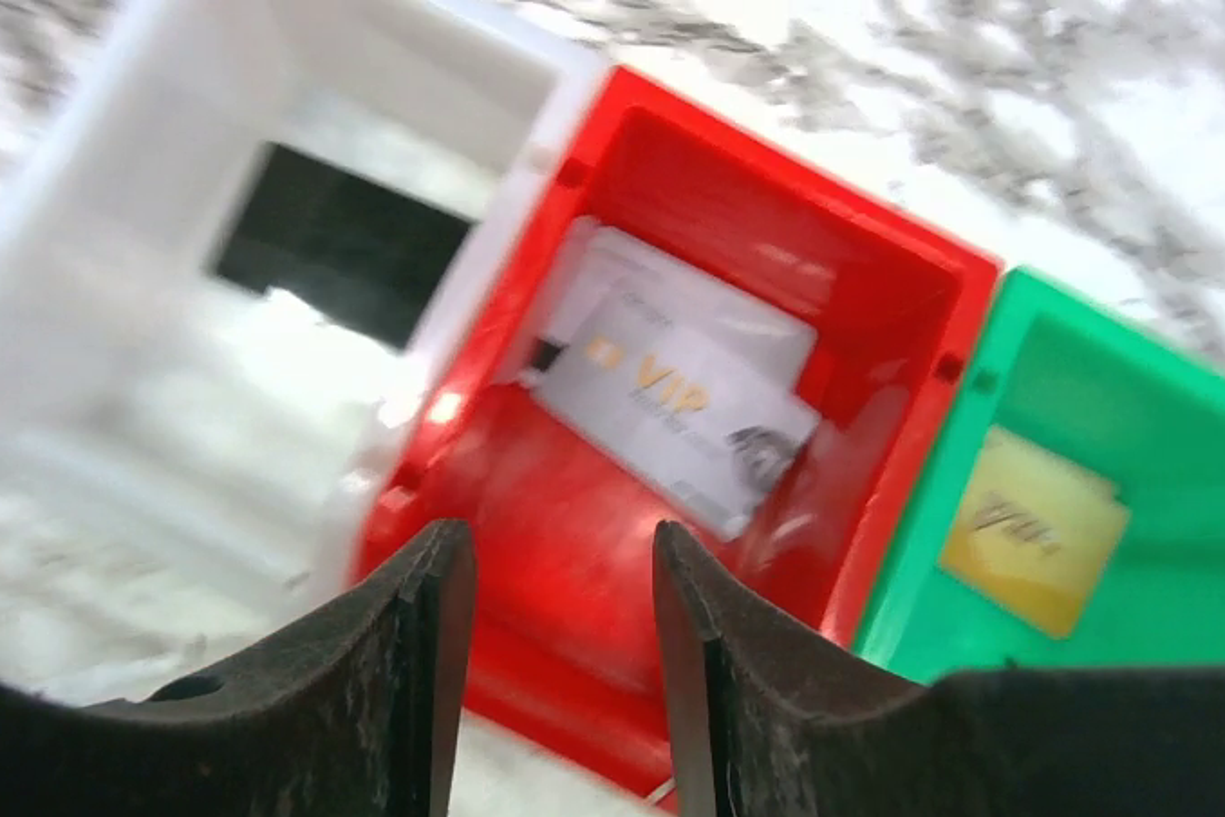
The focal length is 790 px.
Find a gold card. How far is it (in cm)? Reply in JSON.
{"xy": [1037, 525], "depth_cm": 27.9}
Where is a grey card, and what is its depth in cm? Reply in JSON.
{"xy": [660, 396], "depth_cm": 27.0}
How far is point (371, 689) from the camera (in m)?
0.083
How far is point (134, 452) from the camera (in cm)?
25.1
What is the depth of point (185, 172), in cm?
24.3
